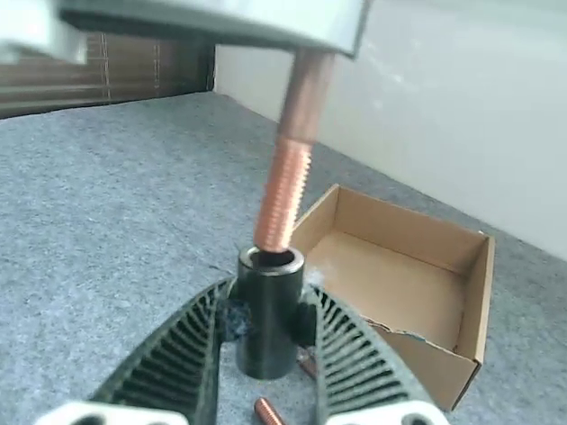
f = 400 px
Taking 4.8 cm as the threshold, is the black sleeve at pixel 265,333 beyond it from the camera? Yes
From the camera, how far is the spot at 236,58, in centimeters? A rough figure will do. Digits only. 72
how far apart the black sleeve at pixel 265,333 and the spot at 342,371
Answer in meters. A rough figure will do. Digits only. 0.03
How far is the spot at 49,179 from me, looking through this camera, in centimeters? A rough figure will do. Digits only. 44
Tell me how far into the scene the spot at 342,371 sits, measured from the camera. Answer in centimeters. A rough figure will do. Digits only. 9
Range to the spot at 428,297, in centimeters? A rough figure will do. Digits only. 35
